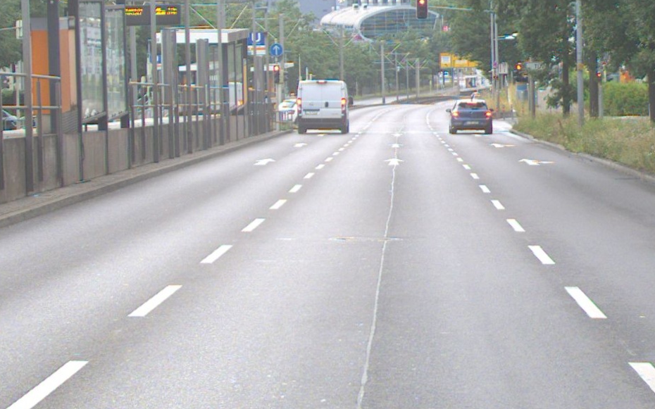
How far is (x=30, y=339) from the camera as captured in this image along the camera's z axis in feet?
52.0

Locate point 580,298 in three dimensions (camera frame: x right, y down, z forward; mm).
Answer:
(2027, 746, 19275)

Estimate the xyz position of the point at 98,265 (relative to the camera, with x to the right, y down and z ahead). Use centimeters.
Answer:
(-215, 57, 2288)

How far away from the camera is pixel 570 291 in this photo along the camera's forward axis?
19988 millimetres

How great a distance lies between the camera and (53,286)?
66.1 ft

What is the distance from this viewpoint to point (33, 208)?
32.0 metres

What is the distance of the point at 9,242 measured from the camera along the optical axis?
2650cm

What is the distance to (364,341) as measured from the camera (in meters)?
15.9

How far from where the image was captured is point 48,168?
3554cm

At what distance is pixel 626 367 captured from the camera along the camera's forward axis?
14.4 m

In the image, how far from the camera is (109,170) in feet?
139
